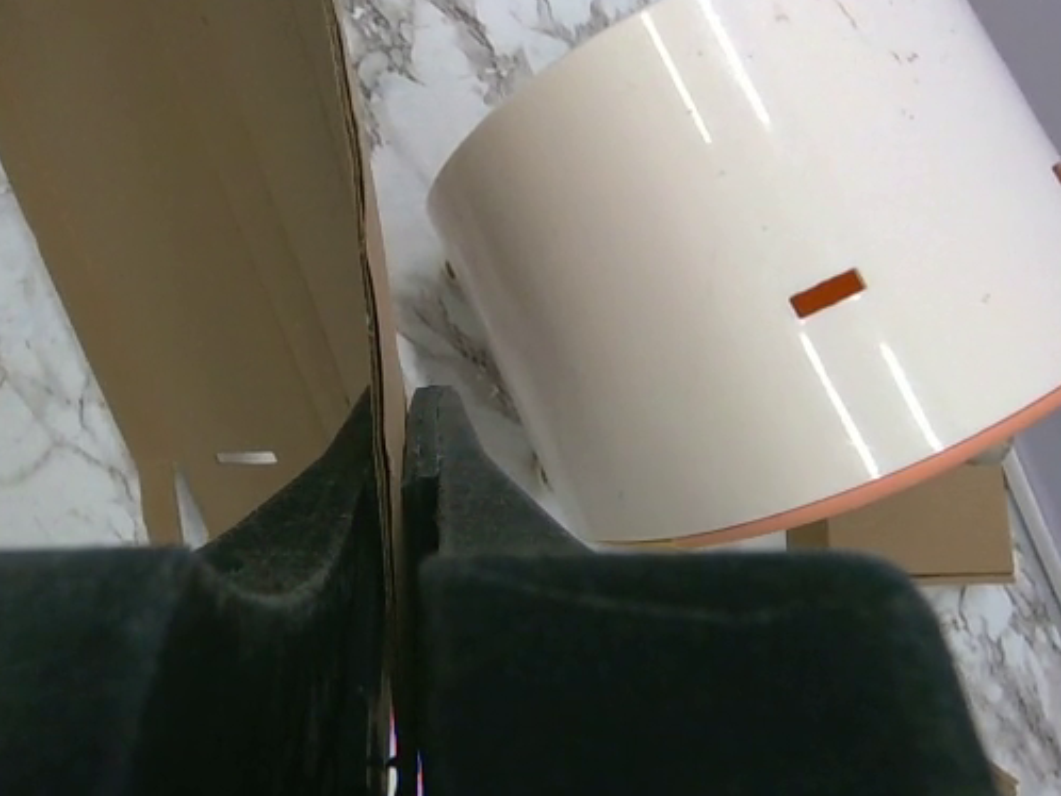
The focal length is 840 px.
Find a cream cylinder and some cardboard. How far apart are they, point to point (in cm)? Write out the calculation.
Cream cylinder: pixel (778, 250), depth ≈ 25.8 cm
Cardboard: pixel (944, 531), depth ≈ 50.3 cm
Offset in the image plane ≈ 25.3 cm
Depth offset = 50.3 − 25.8 = 24.5 cm
Straight-line distance = √(offset in the image plane² + depth offset²) = √(25.3² + 24.5²) = 35.2 cm
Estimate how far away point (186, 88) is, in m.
0.24
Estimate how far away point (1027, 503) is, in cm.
55.5
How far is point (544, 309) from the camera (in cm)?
31.0
